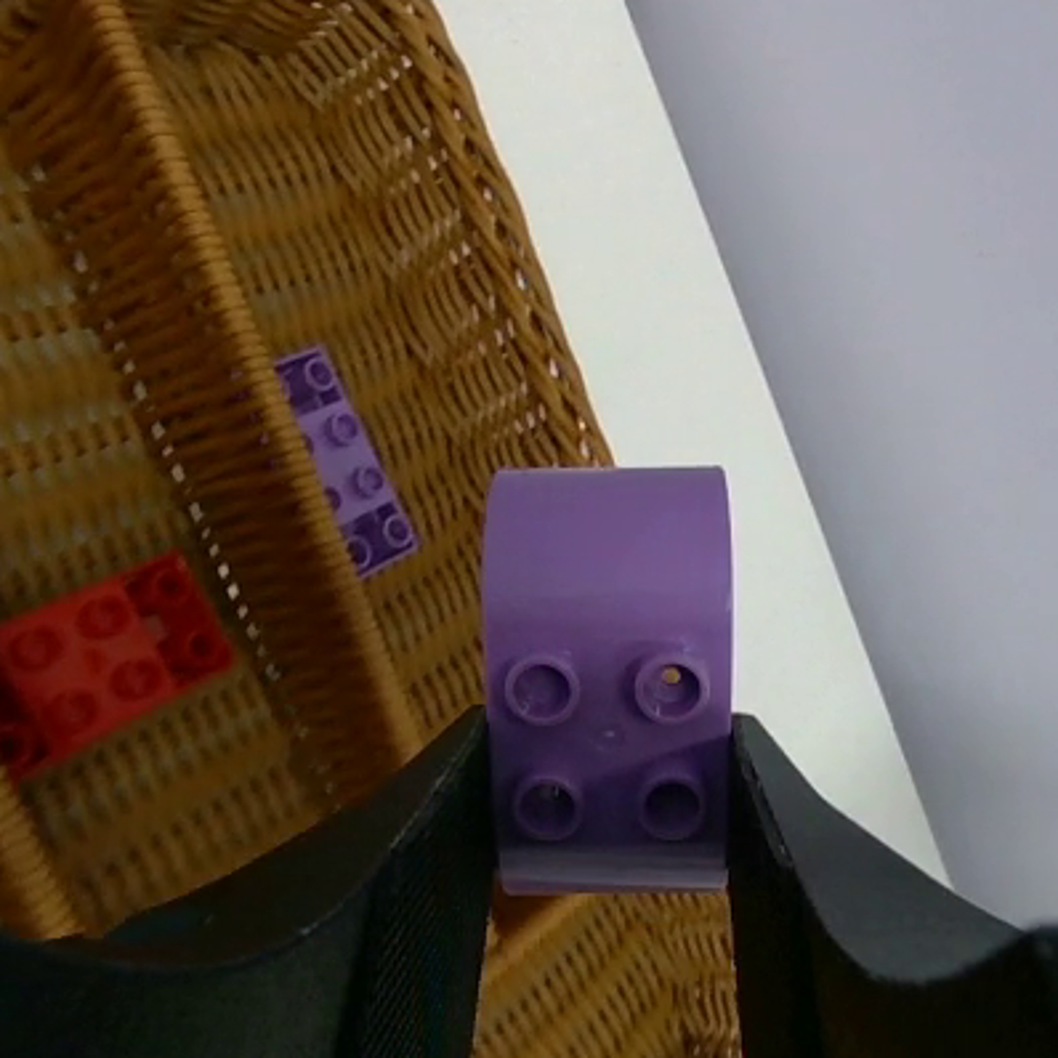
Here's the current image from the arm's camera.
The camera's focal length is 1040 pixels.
To make the red lego near <91, 663> bump the purple studded brick near <607, 559> by a sideways shove, should the shove go rightward or leftward, as the camera sees it?
rightward
To swap the places of the purple studded brick near <607, 559> and the red lego near <91, 663>, which way in the image must the purple studded brick near <607, 559> move, right or left?
left
In a depth map where nearer surfaces are rendered brighter, which of the purple studded brick near <607, 559> or the red lego near <91, 663> would appear brighter?
the purple studded brick
